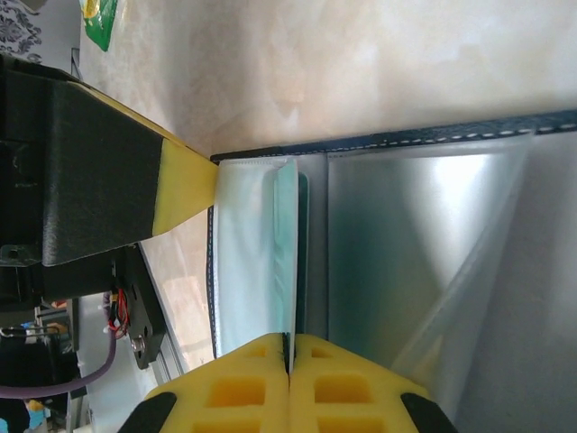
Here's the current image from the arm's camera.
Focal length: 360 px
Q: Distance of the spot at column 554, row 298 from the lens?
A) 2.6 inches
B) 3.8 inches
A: A) 2.6 inches
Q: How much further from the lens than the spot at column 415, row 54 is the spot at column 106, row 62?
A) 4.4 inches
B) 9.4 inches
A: B) 9.4 inches
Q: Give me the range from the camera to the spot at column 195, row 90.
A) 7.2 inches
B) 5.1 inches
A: A) 7.2 inches
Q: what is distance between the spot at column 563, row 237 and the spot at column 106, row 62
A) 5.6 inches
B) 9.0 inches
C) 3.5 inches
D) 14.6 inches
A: D) 14.6 inches
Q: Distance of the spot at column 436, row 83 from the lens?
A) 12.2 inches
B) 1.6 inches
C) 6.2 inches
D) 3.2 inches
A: D) 3.2 inches
